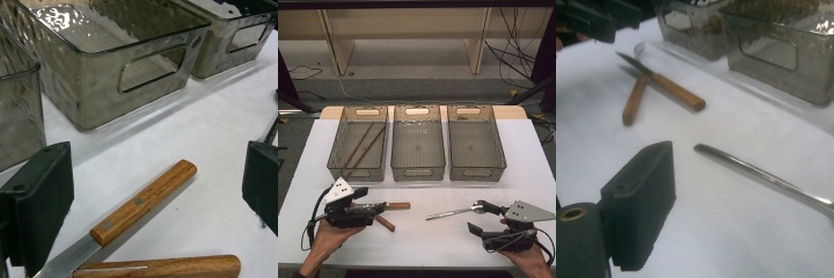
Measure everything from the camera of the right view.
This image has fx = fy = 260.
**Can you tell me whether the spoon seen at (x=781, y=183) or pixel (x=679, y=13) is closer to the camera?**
the spoon seen at (x=781, y=183)

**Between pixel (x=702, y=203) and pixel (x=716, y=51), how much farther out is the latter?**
6.5 inches

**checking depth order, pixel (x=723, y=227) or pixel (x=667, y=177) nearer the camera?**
pixel (x=667, y=177)

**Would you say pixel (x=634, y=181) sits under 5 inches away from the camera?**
yes

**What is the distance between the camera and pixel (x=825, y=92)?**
9.3 inches

